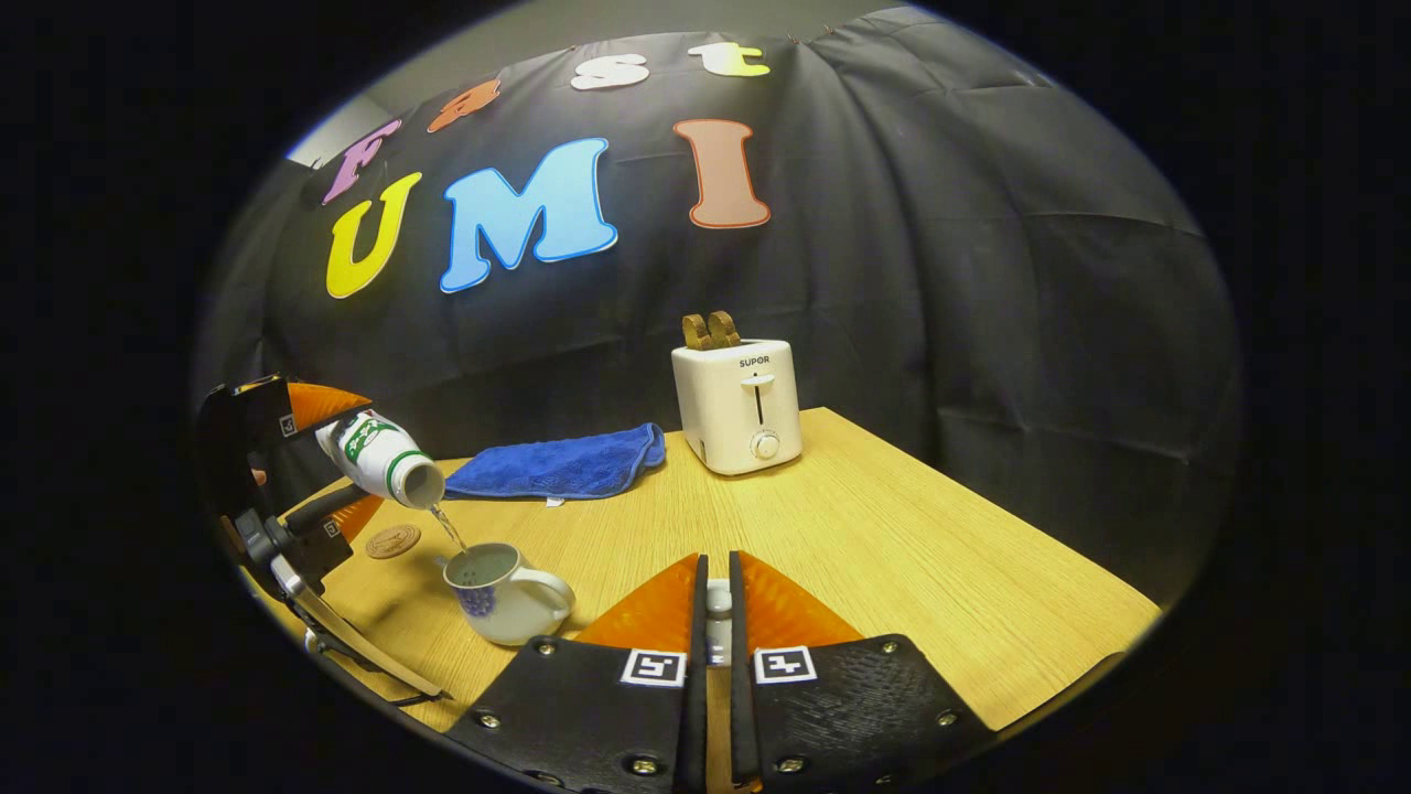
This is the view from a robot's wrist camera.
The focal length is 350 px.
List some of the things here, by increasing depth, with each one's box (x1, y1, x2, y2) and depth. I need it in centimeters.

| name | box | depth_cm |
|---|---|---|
| white ceramic mug | [443, 543, 575, 645] | 15.6 |
| white toaster | [671, 340, 803, 475] | 40.4 |
| blue towel | [446, 422, 665, 500] | 44.6 |
| colorful letter cutout | [441, 138, 617, 293] | 51.7 |
| colorful letter cutout | [674, 119, 771, 228] | 58.9 |

